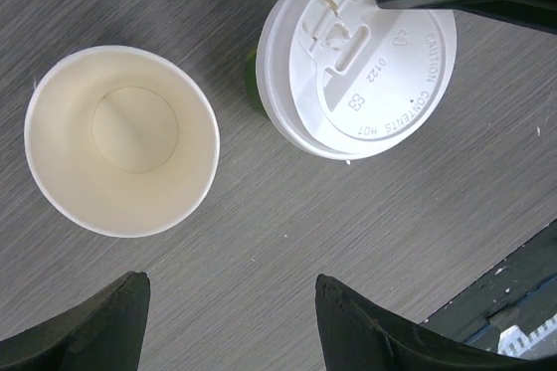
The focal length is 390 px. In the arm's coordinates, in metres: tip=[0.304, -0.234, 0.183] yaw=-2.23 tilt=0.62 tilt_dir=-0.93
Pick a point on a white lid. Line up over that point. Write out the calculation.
White lid: pixel (354, 73)
Going straight down, the gripper lands at: (193, 195)
Gap right in the picture ≈ 0.062 m
Gap up in the picture ≈ 0.078 m
Picture right, in the arm's axes = (cos(yaw), sin(yaw)) = (cos(-2.23), sin(-2.23)) = (-0.612, -0.790)
Picture up, in the arm's axes = (-sin(yaw), cos(yaw)) = (0.790, -0.612)
Move = gap right * picture right + gap up * picture up = 0.062 * (-0.612, -0.790) + 0.078 * (0.790, -0.612) = (0.024, -0.097) m
New position = tip + move = (0.304, -0.234) + (0.024, -0.097) = (0.328, -0.331) m
Length of the move = sqrt(0.024^2 + (-0.097)^2) = 0.100 m
Lined up before moving (within 0.02 m)? 0.100 >= 0.02, so no
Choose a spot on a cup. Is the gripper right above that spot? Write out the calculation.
Cup: pixel (122, 129)
Going straight down, the gripper lands at: (193, 195)
Gap right in the picture ≈ -0.048 m
Gap up in the picture ≈ 0.051 m
Picture right, in the arm's axes = (cos(yaw), sin(yaw)) = (cos(-2.23), sin(-2.23)) = (-0.612, -0.790)
Picture up, in the arm's axes = (-sin(yaw), cos(yaw)) = (0.790, -0.612)
Move = gap right * picture right + gap up * picture up = -0.048 * (-0.612, -0.790) + 0.051 * (0.790, -0.612) = (0.070, 0.007) m
New position = tip + move = (0.304, -0.234) + (0.070, 0.007) = (0.374, -0.227) m
Length of the move = sqrt(0.070^2 + 0.007^2) = 0.070 m
Lined up (within 0.02 m)? 0.070 >= 0.02, so no
